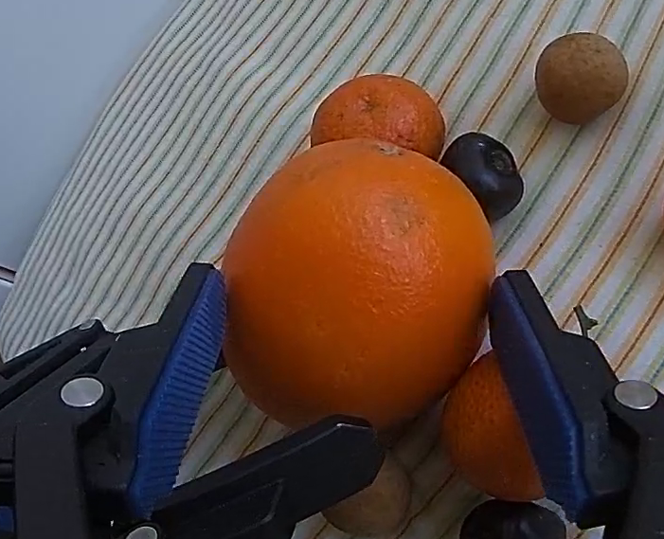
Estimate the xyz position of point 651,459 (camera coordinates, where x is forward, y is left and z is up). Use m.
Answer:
(0.064, -0.039, -0.026)

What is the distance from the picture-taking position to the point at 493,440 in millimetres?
110

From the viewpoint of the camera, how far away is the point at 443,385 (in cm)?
11.9

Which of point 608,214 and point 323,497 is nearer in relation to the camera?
point 323,497

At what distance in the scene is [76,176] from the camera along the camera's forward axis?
272 mm

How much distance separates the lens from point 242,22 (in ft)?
0.76

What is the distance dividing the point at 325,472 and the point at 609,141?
0.11 meters

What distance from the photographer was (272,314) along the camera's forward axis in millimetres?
111

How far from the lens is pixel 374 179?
0.365 feet

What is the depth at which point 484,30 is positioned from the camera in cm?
16.8

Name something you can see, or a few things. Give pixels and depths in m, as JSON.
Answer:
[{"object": "smaller mandarin", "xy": [382, 115], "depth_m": 0.149}, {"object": "brown kiwi", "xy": [581, 77], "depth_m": 0.129}]

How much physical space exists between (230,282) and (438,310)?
0.136 ft

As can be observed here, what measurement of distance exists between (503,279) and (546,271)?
38mm

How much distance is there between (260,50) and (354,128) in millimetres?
92

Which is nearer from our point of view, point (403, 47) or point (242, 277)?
point (242, 277)

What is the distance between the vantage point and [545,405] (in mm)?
83

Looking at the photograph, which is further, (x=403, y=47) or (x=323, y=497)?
(x=403, y=47)

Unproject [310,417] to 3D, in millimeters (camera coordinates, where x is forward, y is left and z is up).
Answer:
(118, 5, -31)
